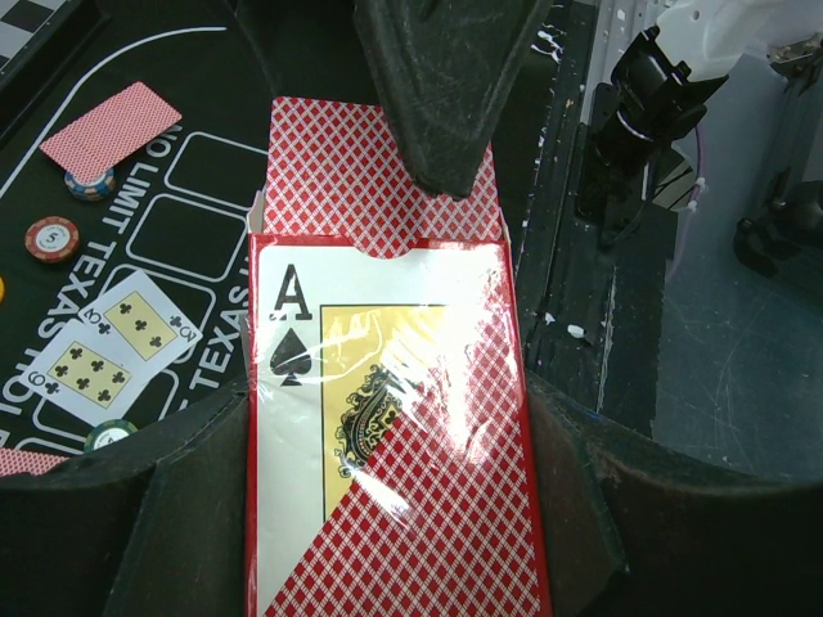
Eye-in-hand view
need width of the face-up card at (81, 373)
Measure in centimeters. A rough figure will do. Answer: Maybe 6 cm.
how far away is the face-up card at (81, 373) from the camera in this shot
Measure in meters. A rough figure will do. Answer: Close to 0.41 m.
